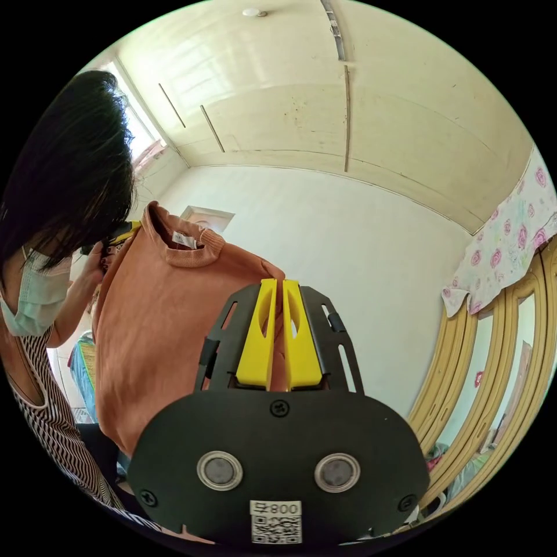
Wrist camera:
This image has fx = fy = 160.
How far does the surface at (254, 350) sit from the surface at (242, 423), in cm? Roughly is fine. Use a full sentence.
The actual distance between the surface at (242, 423) and the surface at (254, 350) is close to 3 cm.
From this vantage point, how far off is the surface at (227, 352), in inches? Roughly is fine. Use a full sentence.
From where the picture was taken, the surface at (227, 352) is about 3 in away.
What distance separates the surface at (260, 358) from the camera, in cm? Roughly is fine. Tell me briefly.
The surface at (260, 358) sits 7 cm from the camera.
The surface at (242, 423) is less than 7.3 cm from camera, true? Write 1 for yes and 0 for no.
1
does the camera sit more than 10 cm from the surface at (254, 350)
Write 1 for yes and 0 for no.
0
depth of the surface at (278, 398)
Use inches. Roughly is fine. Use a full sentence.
From the lens, the surface at (278, 398) is about 2 in away.
